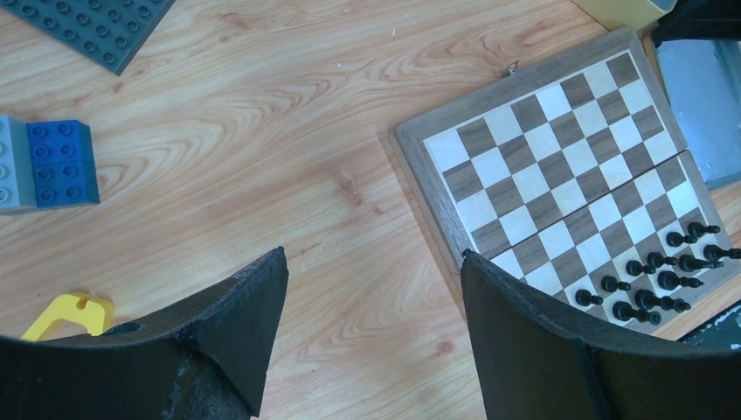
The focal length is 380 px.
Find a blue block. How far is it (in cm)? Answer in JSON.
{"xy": [60, 140], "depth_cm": 28.1}
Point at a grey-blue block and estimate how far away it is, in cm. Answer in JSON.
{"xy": [104, 28], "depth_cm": 30.2}
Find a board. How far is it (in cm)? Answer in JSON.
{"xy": [549, 165], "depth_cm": 35.9}
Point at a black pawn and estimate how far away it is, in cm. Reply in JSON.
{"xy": [611, 284], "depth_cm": 36.0}
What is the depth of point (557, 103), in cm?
36.6
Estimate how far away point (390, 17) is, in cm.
36.4
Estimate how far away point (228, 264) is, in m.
0.318
